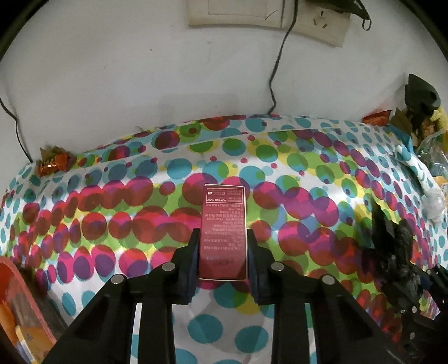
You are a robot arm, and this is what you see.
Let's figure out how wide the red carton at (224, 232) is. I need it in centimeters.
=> Approximately 2.6 centimeters.
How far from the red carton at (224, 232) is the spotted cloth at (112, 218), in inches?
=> I'd say 4.3 inches.
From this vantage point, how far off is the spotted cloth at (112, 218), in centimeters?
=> Roughly 13.3 centimeters from the viewpoint.
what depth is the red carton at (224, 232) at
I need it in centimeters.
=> 9.5 centimeters from the camera.
